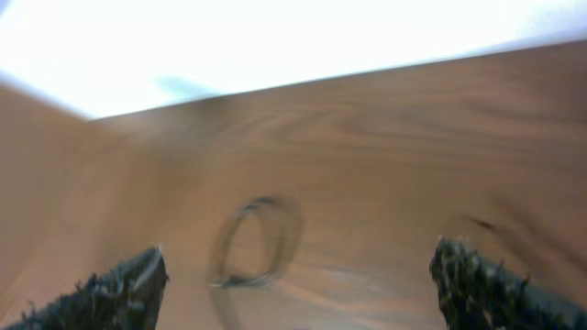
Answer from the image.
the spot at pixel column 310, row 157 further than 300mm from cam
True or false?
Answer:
True.
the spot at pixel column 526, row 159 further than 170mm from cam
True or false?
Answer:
True.
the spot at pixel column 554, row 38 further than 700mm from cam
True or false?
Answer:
False.
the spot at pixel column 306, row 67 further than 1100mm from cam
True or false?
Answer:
False.
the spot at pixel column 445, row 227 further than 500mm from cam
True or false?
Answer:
False.
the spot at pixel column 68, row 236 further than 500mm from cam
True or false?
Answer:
True.
